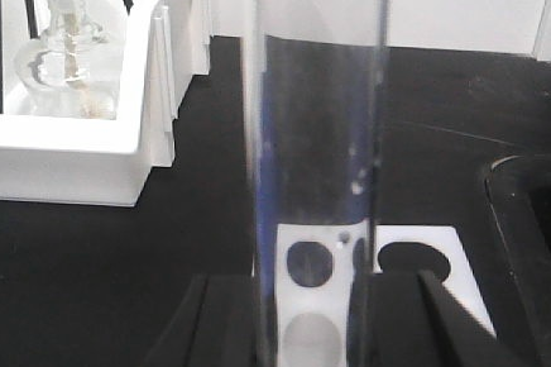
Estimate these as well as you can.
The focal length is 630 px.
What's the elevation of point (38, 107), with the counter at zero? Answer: approx. 0.9 in
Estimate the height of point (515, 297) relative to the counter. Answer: approx. 0.0 in
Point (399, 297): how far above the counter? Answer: approx. 6.2 in
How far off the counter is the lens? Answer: approx. 9.2 in
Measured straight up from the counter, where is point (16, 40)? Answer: approx. 2.3 in
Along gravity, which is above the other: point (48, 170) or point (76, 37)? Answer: point (76, 37)
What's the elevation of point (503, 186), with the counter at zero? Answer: approx. 0.0 in
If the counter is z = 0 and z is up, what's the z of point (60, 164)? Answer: approx. 1.2 in
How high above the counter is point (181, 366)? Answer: approx. 6.4 in
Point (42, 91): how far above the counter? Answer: approx. 1.4 in
